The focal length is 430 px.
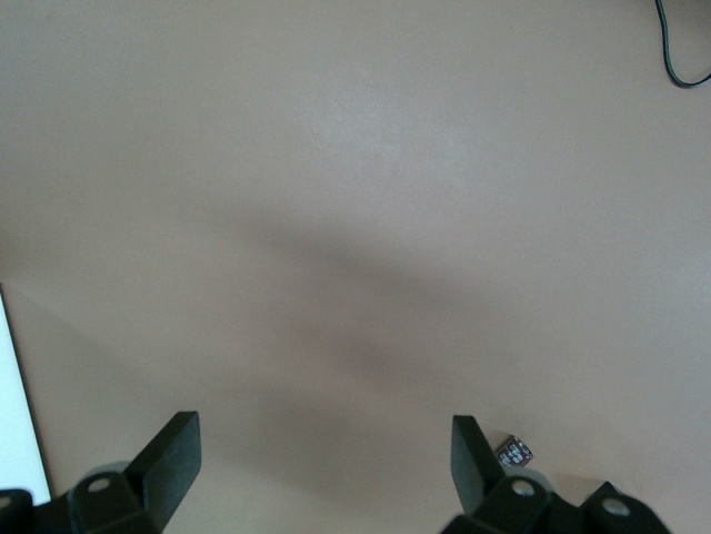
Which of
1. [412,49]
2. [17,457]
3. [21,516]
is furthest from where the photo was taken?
[17,457]

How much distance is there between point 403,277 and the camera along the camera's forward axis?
48.5 centimetres

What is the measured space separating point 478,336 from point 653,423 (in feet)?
0.773

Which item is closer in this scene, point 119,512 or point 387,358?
point 119,512

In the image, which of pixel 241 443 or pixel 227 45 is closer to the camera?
pixel 227 45

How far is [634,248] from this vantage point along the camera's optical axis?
466 mm

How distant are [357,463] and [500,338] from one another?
0.233 m

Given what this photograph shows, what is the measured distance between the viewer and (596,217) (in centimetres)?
46.2

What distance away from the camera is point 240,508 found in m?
0.553

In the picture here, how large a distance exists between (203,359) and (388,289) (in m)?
0.238

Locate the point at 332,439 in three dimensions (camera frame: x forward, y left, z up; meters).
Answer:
(0.527, 0.031, -0.210)

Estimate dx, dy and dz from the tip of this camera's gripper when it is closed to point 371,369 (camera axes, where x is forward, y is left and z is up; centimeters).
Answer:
(34.4, -2.7, -5.9)

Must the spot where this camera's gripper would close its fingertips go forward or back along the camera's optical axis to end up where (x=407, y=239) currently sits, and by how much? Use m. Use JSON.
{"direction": "forward", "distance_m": 0.313}

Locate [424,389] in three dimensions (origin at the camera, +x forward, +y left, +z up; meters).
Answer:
(0.508, -0.079, -0.143)

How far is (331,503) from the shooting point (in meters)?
0.544

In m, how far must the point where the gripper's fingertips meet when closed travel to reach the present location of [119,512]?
0.079

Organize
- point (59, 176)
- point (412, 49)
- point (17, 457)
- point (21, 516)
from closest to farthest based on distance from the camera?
point (21, 516), point (412, 49), point (59, 176), point (17, 457)

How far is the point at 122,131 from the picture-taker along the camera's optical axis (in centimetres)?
47.2

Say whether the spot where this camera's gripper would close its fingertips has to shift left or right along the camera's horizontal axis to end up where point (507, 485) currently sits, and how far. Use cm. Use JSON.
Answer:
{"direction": "right", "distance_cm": 4.8}

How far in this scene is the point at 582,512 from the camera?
0.101 metres

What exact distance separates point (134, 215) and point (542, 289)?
469mm

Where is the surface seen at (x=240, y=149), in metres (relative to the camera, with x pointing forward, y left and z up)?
(0.468, 0.129, 0.130)

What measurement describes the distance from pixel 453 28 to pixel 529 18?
0.076m

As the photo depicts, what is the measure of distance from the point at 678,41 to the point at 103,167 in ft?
2.029

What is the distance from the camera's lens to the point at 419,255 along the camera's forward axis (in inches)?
18.88

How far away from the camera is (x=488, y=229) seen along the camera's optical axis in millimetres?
471

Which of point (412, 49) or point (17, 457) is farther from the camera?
point (17, 457)
